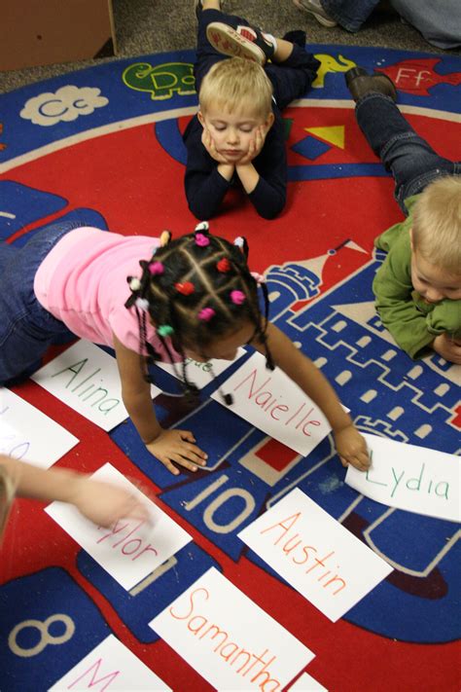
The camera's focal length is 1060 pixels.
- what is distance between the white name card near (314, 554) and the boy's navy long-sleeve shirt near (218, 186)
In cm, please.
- 79.7 cm.
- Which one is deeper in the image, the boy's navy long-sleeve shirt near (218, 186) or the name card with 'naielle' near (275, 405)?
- The boy's navy long-sleeve shirt.
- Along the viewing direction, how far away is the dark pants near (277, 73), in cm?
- 234.1 cm.
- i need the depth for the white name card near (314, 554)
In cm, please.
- 161.8 cm.
